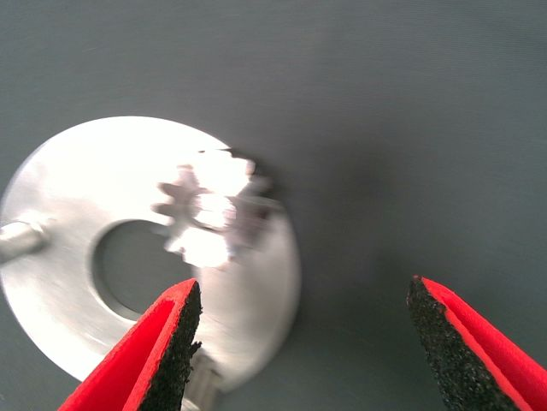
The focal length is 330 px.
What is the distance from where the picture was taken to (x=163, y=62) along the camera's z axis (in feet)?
0.430

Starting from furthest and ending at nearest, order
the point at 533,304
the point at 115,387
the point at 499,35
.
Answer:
the point at 533,304, the point at 499,35, the point at 115,387

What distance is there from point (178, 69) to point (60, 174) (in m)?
0.067

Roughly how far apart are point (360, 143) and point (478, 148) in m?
0.048

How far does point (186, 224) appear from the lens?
0.134 m

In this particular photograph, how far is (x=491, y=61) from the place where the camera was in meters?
0.126

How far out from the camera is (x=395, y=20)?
0.125 meters

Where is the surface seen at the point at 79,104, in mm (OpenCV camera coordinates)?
(-82, -44, 136)

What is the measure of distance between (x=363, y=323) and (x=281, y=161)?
8.2cm

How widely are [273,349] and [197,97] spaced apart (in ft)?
0.376

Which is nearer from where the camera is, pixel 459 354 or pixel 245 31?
pixel 459 354

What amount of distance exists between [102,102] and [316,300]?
12.5 cm

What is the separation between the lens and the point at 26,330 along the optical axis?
0.504 feet

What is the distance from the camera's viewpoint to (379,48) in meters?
0.127

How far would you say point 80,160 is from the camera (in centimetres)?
13.7

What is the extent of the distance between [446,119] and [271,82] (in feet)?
0.235

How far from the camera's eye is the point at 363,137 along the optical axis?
133 millimetres

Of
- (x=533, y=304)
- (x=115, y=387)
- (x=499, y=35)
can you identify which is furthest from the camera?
(x=533, y=304)

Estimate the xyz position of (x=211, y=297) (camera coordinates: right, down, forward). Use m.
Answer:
(-0.028, 0.038, 0.144)

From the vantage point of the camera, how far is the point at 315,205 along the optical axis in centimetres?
13.9

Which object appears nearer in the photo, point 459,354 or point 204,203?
point 459,354

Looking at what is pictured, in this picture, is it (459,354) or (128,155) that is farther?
(128,155)

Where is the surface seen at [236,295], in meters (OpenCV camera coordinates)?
(-0.017, 0.036, 0.143)
